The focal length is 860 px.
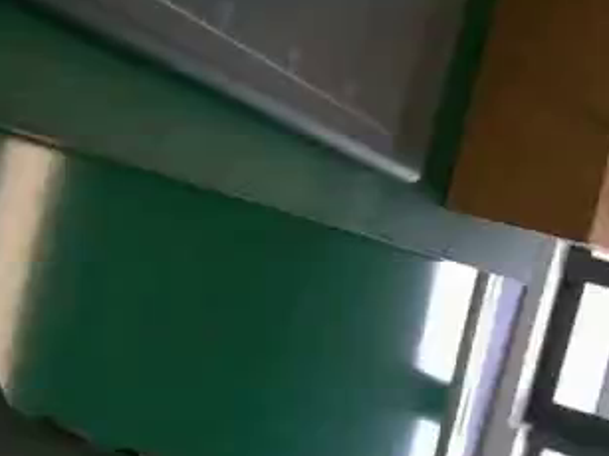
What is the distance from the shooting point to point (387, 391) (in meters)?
0.692

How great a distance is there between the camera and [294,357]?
568 mm

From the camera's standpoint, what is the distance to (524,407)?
2939 mm

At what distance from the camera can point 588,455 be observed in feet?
9.249

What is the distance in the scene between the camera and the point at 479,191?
61.8 centimetres

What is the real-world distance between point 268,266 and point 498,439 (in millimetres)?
2513

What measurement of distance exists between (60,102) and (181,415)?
0.201 meters

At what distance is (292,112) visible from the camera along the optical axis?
422 millimetres

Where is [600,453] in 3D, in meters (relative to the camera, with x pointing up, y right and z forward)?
(-0.777, 1.013, 2.793)

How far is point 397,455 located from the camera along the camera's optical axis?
28.87 inches

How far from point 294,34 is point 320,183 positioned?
11.3cm

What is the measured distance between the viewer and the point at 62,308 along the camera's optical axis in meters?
0.411

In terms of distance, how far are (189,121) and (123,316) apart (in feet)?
0.334

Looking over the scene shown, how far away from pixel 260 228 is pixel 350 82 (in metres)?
0.111

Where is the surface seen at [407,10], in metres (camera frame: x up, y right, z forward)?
(0.117, 0.058, 0.481)

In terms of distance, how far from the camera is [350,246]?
23.65 inches

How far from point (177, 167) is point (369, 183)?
0.162 meters

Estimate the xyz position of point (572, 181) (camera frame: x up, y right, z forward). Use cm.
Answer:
(3.4, 18.6, 58.5)
